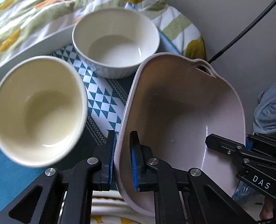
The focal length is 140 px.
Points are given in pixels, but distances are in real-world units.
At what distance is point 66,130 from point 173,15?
0.671 m

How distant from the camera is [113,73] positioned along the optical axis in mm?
166

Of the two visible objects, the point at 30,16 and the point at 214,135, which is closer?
the point at 214,135

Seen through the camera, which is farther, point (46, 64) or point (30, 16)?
point (30, 16)

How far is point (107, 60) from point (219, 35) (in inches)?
28.25

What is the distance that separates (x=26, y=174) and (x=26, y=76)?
0.433 ft

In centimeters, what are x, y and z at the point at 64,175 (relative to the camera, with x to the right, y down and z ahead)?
(-4.1, 3.8, 6.6)

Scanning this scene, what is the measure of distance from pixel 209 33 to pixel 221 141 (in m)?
0.744

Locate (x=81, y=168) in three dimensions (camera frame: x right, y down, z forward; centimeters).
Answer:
(-3.0, 3.2, 6.8)

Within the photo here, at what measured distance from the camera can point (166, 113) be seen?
17.7cm

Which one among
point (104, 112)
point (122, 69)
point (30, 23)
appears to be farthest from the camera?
point (30, 23)

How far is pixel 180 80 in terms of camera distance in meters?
0.155

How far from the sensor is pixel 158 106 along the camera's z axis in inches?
6.85

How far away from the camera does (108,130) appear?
6.89 inches

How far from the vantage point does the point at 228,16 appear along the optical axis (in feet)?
1.522

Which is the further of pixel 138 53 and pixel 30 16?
pixel 30 16

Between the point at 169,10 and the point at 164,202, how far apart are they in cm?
74.6

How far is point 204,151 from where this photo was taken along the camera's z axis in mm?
166

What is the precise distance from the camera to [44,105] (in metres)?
0.145

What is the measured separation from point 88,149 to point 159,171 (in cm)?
11.8

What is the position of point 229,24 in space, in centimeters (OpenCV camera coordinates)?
(49.2, -42.9, 49.3)

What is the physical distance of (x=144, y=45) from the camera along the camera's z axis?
0.184 m

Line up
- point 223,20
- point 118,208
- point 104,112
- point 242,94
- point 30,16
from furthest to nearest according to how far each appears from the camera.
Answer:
point 242,94 > point 223,20 > point 30,16 > point 104,112 > point 118,208
